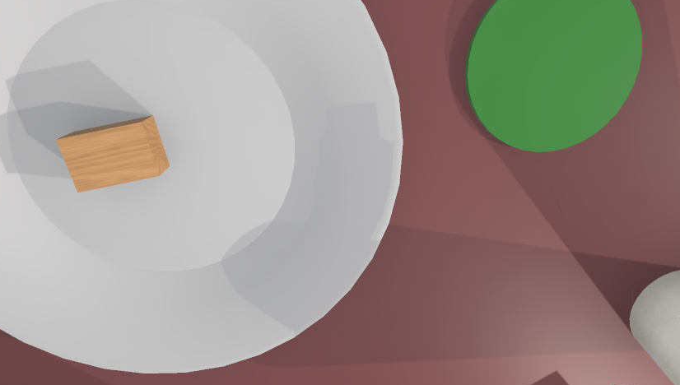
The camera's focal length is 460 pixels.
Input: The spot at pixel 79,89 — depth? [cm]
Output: 21.1 cm.
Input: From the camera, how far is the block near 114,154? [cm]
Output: 20.5 cm.
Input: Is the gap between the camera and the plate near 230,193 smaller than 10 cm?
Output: Nope.
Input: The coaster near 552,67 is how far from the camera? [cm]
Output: 22.5 cm.
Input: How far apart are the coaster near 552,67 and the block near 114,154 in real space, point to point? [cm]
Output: 21.0 cm.
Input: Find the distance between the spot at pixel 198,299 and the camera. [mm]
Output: 246 mm.
